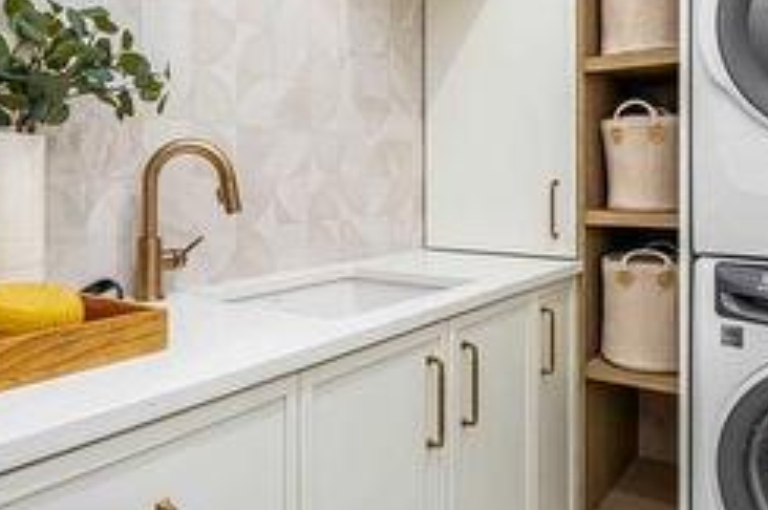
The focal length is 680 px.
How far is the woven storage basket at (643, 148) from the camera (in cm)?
173.5
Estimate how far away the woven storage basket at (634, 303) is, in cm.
173.2
